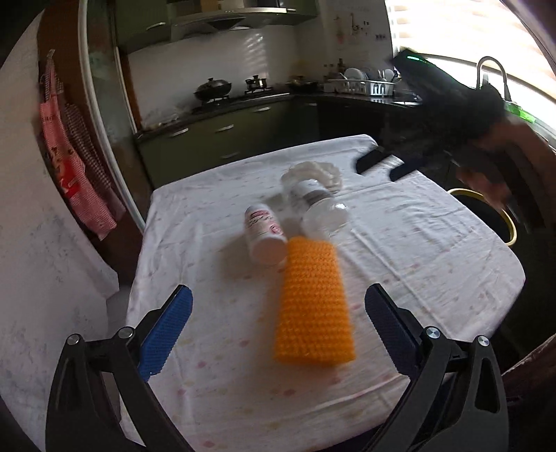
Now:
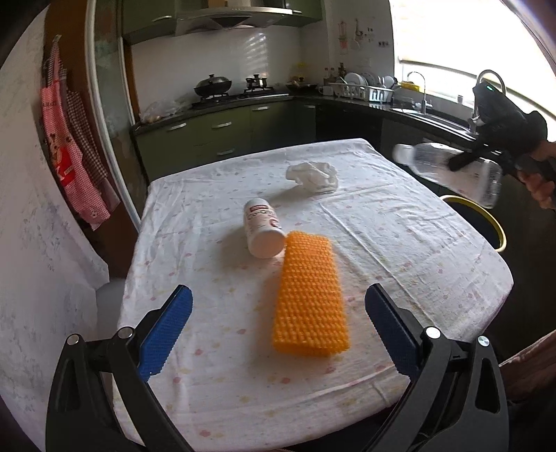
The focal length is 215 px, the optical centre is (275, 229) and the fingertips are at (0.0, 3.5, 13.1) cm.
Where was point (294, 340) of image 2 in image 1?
[296, 352]
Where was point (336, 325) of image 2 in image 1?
[341, 335]
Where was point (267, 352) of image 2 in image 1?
[270, 364]
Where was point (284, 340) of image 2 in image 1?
[287, 352]
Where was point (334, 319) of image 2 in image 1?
[338, 329]
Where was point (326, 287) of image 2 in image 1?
[330, 295]
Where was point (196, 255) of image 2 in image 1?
[198, 264]
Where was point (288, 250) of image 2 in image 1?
[290, 257]
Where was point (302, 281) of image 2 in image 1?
[305, 290]
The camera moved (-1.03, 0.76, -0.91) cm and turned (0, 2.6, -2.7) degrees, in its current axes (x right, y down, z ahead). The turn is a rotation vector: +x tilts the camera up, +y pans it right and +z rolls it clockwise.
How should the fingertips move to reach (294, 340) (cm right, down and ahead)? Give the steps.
Match in image 1: (296, 352)
Lens distortion: large, but it mostly cancels out here
Corrected for the turn = (296, 352) rotated by (0, -2.6, 2.7) degrees = (280, 352)
Shift in x = 280 - 294 = -14 px
Pixels from centre = 280 - 275 = 5 px
Depth = (focal length · move right - pixels from centre · move ahead) / shift = (215 · (-1.03) - 5 · (-0.91)) / (-14) = (-221.45 - (-4.55)) / (-14) = -216.9 / (-14) = 15.5 cm
Right of the camera ≈ 1.5 cm
Down from the camera ≈ 8.9 cm
From the fingertips = (right, down, depth) - fingertips = (1.5, 8.9, 15.5) - (0.0, 3.5, 13.1) = (1.5, 5.4, 2.4) cm
Between the fingers? no
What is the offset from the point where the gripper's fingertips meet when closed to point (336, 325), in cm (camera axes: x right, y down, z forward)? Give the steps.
Match in image 1: (341, 335)
Lens distortion: too large to triangulate
Depth by eye ≈ 17.0 cm
Right of the camera ≈ 5.4 cm
Down from the camera ≈ 8.5 cm
From the fingertips = (right, down, depth) - fingertips = (5.4, 8.5, 17.0) - (0.0, 3.5, 13.1) = (5.4, 5.0, 3.9) cm
Between the fingers? no
